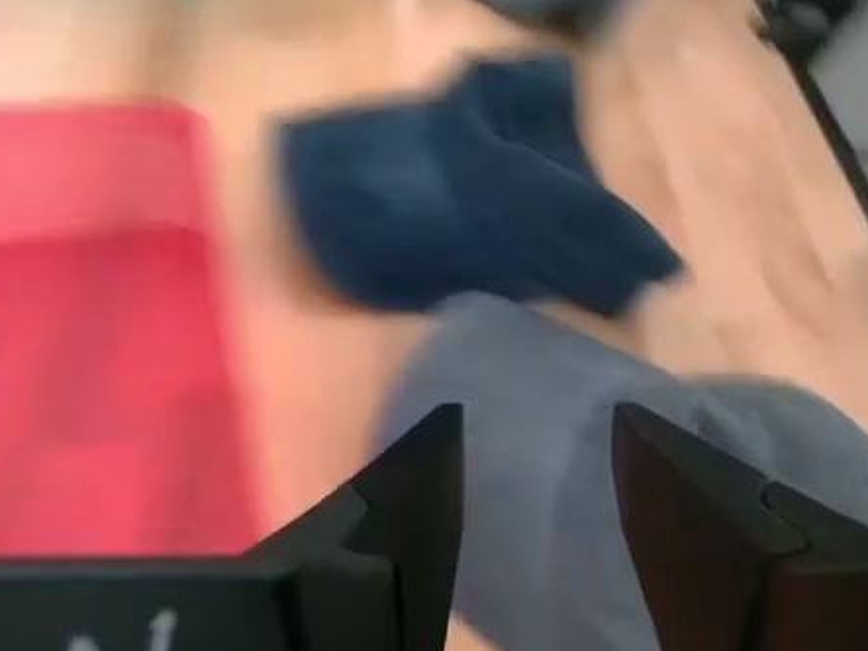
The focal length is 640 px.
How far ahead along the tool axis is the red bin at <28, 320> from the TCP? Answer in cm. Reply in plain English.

Moving straight along its axis, the tool tip reaches the level of the red bin at <28, 320> after 15.4 cm.

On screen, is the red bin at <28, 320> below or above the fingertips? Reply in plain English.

In the photo, the red bin at <28, 320> is above the fingertips.

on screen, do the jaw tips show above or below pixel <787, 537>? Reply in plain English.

The jaw tips appear above pixel <787, 537> in the shot.

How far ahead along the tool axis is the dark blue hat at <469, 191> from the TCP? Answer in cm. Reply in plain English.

Moving straight along its axis, the tool tip reaches the level of the dark blue hat at <469, 191> after 21.5 cm.

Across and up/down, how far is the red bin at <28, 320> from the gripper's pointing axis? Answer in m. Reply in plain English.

Aligning the claw with the red bin at <28, 320> in the gripper's frame takes 0.204 m to the left and 0.034 m down.

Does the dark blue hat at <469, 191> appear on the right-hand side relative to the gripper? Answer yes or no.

No.

